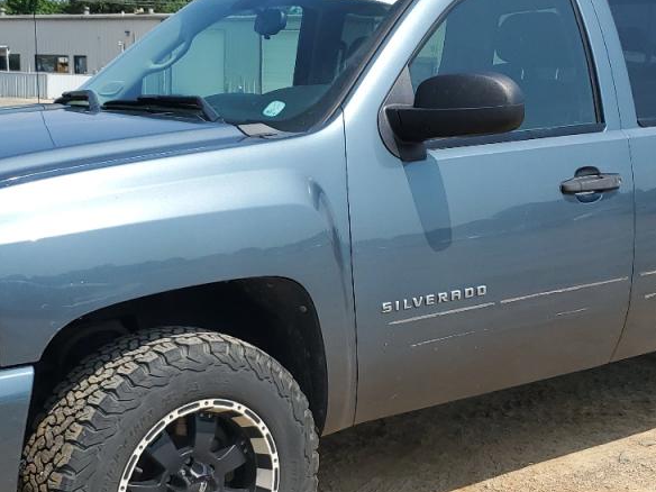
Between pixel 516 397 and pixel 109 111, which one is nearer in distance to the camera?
pixel 109 111

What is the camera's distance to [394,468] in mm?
4617

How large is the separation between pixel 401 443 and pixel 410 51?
1.89 meters

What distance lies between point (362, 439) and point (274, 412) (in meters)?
1.76

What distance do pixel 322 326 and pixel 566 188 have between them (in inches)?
42.3

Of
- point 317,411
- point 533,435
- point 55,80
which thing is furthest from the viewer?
point 55,80

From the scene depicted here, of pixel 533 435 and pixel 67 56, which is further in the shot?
pixel 67 56

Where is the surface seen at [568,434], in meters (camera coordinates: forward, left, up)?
(5.07, -1.05, -0.82)

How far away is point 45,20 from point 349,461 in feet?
187

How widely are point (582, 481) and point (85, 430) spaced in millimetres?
2277

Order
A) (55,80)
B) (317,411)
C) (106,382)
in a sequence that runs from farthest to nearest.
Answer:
1. (55,80)
2. (317,411)
3. (106,382)

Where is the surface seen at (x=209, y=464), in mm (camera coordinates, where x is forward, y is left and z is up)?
(3227, 330, -609)

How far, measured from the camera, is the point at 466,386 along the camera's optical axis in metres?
3.91

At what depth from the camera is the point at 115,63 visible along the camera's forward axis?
181 inches

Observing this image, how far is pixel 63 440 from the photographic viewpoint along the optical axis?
293cm

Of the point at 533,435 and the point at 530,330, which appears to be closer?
the point at 530,330

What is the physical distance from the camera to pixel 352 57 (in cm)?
372

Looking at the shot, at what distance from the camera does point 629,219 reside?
164 inches

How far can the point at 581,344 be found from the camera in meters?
4.19

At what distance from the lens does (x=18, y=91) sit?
55.8m

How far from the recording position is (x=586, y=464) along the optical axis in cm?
468

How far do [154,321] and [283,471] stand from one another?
58 cm

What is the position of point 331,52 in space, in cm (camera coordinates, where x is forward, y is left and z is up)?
(386, -1, 63)
